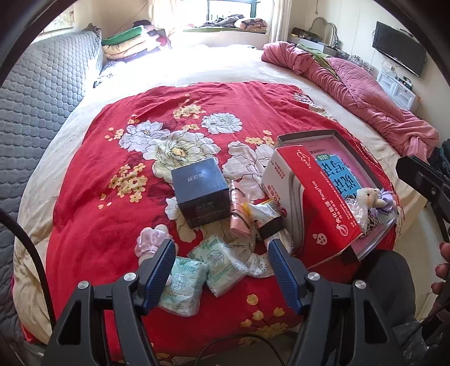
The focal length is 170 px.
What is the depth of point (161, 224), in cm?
25.9
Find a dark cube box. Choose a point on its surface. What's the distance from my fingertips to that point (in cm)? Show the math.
Where the fingertips would meet: at (223, 242), depth ≈ 13.1 cm
Dark cube box: at (201, 188), depth ≈ 23.9 cm
Ahead = object depth - fingertip depth = 23.9 - 13.1 = 10.8 cm
Right of the fingertips ≈ -3.1 cm
Down from the fingertips ≈ -4.6 cm
Total distance = √(ahead² + right² + down²) = √(10.8² + (-3.1)² + (-4.6)²) = 12.1 cm
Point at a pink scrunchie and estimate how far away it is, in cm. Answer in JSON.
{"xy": [149, 242], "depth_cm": 22.5}
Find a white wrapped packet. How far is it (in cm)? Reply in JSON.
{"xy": [264, 211], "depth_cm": 24.7}
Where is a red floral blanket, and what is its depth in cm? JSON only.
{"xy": [112, 225], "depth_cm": 25.9}
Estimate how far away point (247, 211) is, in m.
0.253
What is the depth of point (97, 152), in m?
0.354
